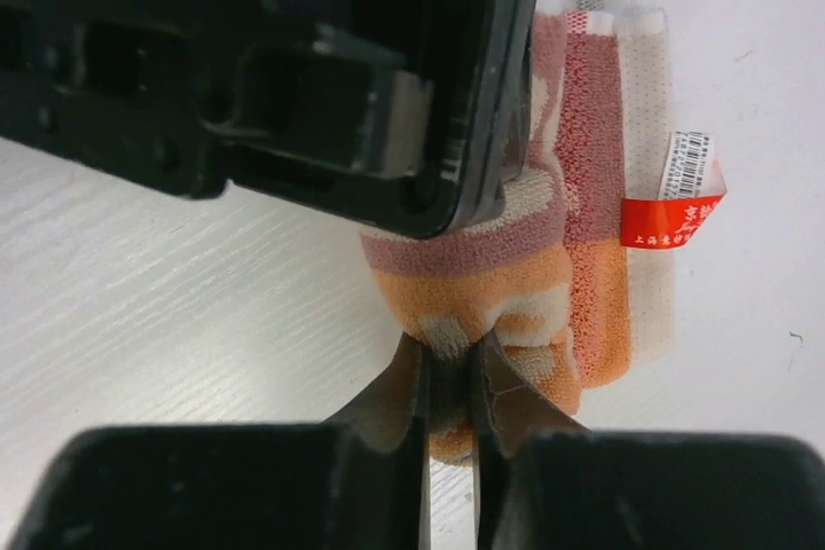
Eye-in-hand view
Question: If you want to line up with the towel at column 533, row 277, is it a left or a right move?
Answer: Right.

